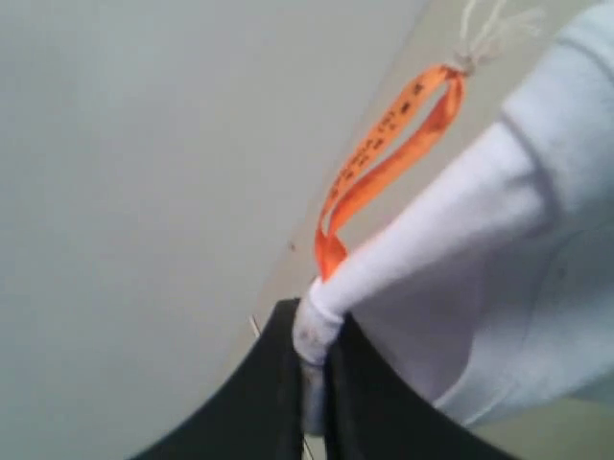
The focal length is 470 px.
The point at [129, 370] has a depth from the camera of 577 mm.
The point at [276, 123] has a depth from the camera of 476 mm.
The point at [77, 126] has a depth from the camera of 392 mm.
The point at [194, 218] has a depth from the camera of 494 mm.
The point at [239, 333] has a depth from the camera of 639 mm.
The point at [42, 323] has a depth from the camera of 479 mm.
